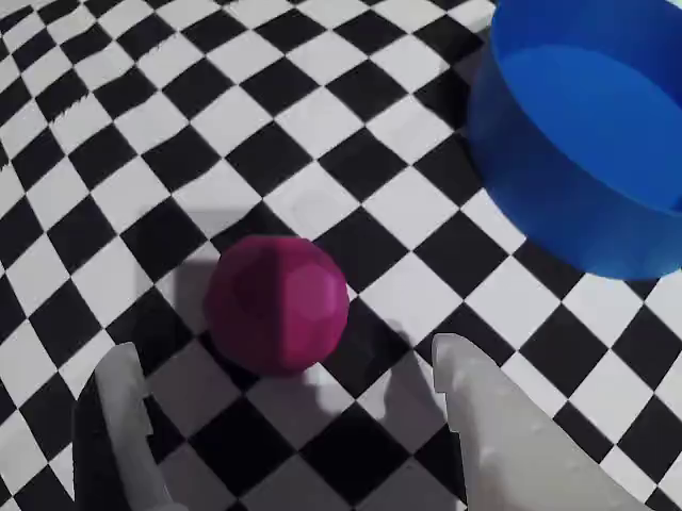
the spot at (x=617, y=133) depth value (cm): 18.8
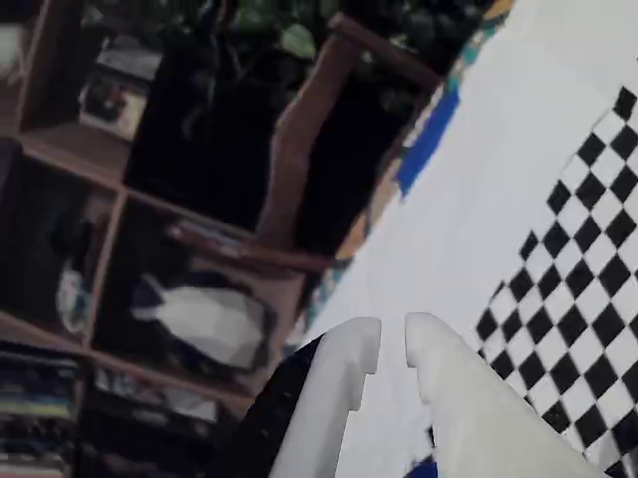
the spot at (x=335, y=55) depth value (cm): 72.4
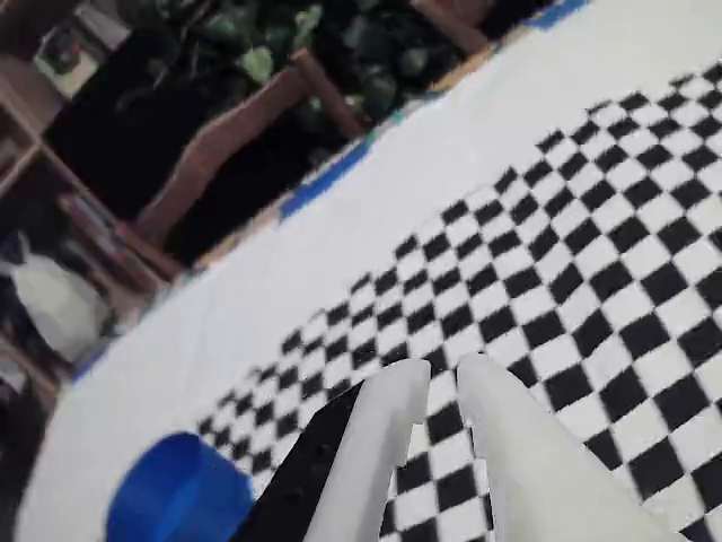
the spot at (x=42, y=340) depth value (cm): 116.1
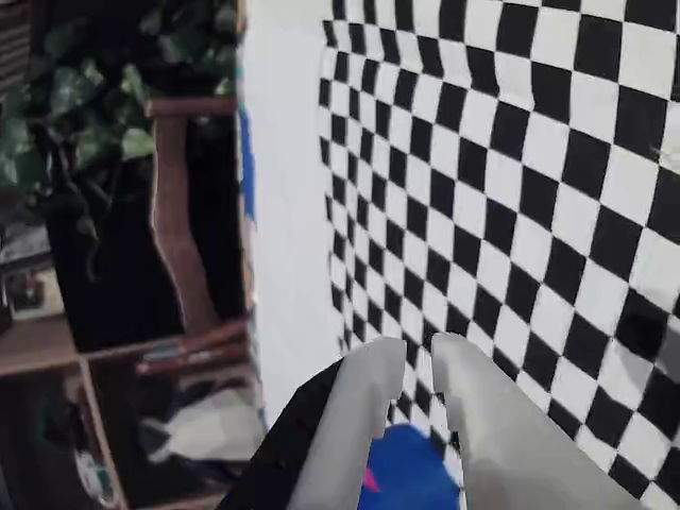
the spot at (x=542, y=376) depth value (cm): 21.6
